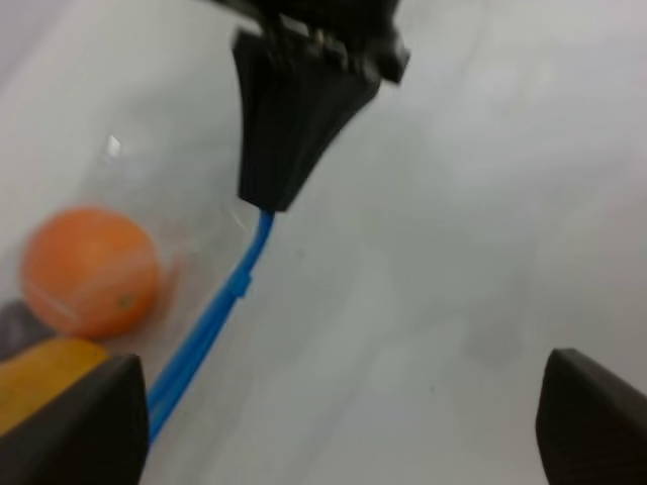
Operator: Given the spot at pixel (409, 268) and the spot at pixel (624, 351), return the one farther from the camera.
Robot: The spot at pixel (409, 268).
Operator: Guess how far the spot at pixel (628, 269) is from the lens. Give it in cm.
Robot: I'd estimate 31.6 centimetres.
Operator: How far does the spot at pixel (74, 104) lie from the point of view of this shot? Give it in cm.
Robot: 49.4 centimetres.
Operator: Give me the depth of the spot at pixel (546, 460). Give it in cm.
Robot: It's about 12.1 centimetres away.
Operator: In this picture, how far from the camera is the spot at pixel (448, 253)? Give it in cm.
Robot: About 34.8 centimetres from the camera.
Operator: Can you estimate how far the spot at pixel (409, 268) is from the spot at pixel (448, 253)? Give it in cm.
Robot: Approximately 2.3 centimetres.
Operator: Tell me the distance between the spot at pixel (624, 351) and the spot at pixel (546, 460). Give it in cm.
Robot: Roughly 20.4 centimetres.
